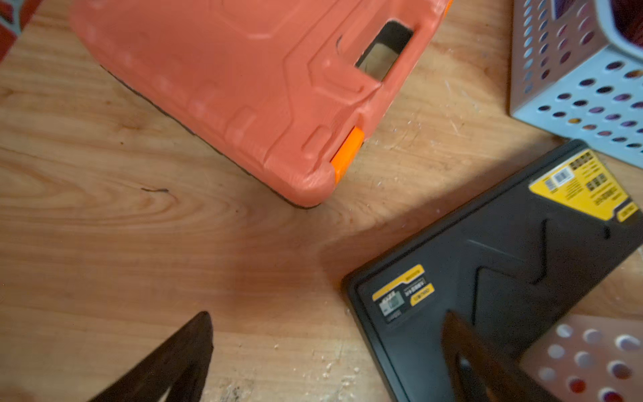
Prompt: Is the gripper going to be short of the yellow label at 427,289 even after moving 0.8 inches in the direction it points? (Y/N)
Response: Y

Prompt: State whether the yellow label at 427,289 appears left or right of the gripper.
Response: Right.

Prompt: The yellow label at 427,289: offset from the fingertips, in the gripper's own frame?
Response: Right by 2.6 inches, down by 1.1 inches, forward by 1.6 inches.

